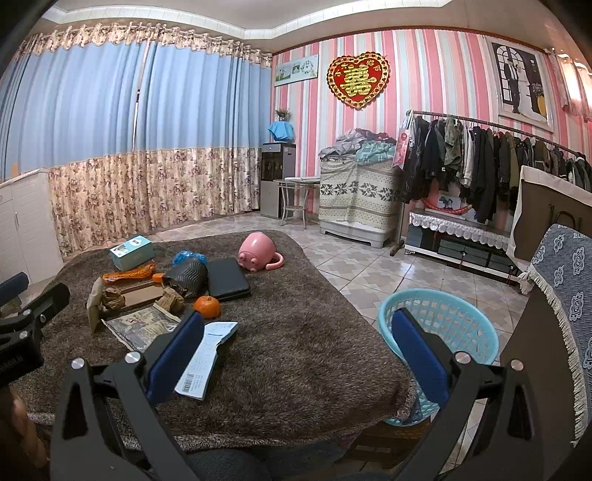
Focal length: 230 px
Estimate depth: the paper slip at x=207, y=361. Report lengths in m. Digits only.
0.24
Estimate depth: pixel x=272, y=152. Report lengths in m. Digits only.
2.88
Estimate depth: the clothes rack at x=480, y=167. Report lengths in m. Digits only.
1.29
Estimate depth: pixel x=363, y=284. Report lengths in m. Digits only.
1.48
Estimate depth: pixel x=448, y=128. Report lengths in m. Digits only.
1.37
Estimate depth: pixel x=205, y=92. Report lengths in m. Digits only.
2.22
